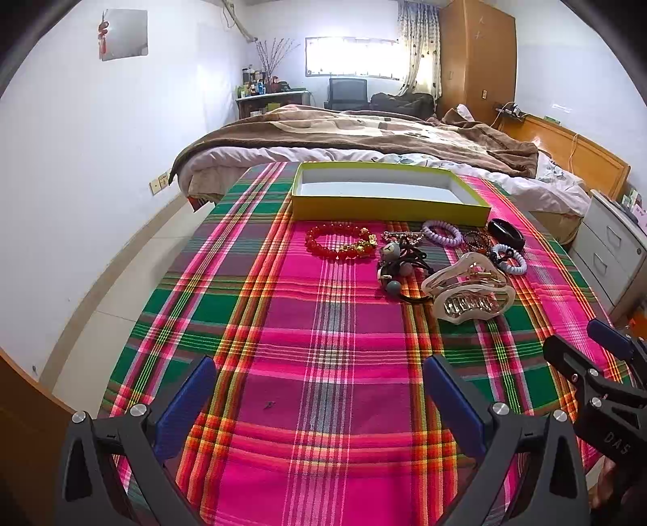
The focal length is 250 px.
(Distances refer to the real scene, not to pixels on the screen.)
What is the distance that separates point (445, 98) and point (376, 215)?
8.958 feet

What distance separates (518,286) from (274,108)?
109.48 inches

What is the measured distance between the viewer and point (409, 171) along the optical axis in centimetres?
39.3

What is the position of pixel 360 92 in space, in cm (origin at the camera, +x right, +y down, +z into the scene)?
(44.6, -211.3, 213.4)

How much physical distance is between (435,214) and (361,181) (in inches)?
6.17

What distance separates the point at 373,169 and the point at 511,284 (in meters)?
0.294

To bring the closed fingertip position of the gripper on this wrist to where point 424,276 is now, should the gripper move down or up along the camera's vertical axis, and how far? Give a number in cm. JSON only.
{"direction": "up", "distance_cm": 4.2}

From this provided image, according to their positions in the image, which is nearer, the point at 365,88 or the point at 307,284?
the point at 307,284

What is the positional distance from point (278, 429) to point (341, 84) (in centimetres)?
303.3

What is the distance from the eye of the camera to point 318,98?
2269 millimetres

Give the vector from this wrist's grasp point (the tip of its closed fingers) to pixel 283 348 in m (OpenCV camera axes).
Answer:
(-0.027, 0.013, 0.045)

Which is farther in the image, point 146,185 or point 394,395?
point 146,185

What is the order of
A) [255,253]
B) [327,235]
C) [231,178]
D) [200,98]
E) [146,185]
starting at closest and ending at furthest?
[255,253], [327,235], [231,178], [146,185], [200,98]

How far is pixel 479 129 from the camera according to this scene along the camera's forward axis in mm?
1282

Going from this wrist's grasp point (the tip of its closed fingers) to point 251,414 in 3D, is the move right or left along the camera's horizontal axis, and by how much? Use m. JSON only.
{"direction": "left", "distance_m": 0.044}

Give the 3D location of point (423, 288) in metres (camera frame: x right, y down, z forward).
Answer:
(0.088, 0.004, 0.199)

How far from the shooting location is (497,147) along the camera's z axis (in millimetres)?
1105

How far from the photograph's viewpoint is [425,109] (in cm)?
198.5

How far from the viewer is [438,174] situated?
39.0 centimetres

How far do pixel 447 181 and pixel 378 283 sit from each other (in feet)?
1.017

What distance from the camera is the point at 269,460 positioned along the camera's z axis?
11.7cm

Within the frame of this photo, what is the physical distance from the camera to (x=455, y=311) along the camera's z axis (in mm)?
182

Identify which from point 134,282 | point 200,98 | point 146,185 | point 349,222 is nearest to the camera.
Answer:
point 349,222

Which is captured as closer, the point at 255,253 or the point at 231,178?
the point at 255,253

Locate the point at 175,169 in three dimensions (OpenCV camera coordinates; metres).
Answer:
(-0.562, -0.440, 0.769)

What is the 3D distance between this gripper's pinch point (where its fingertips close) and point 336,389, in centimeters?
4.1

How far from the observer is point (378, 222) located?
0.991 feet
